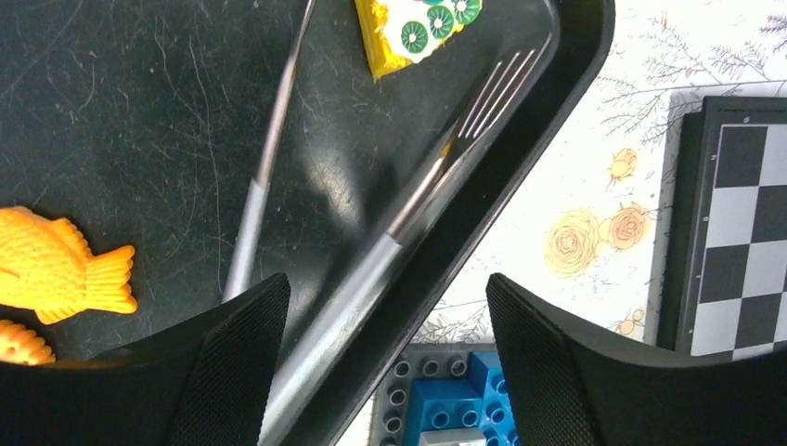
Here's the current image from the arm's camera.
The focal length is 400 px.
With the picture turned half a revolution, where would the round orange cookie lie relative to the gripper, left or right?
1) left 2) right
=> 2
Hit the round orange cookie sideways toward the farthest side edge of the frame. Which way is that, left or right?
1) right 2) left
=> 1
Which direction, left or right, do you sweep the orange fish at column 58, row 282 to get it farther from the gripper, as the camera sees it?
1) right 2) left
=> 2
